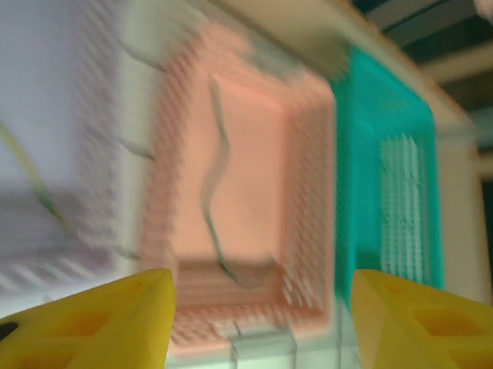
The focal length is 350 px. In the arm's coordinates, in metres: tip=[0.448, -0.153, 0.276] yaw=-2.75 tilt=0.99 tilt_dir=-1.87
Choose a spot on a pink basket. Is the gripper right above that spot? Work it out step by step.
Pink basket: pixel (272, 203)
Where the gripper would land: (32, 256)
Gap right in the picture ≈ 0.265 m
Gap up in the picture ≈ 0.061 m
Picture right, in the arm's axes = (cos(yaw), sin(yaw)) = (cos(-2.75), sin(-2.75)) = (-0.924, -0.382)
Picture up, in the arm's axes = (-sin(yaw), cos(yaw)) = (0.382, -0.924)
Move = gap right · picture right + gap up · picture up = 0.265 · (-0.924, -0.382) + 0.061 · (0.382, -0.924) = (-0.222, -0.158) m
Goal = tip + move = (0.448, -0.153) + (-0.222, -0.158) = (0.226, -0.311) m
Distance to move = √((-0.222)² + (-0.158)²) = 0.272 m
Lined up (within 0.02 m)? 0.272 ≥ 0.02, so no
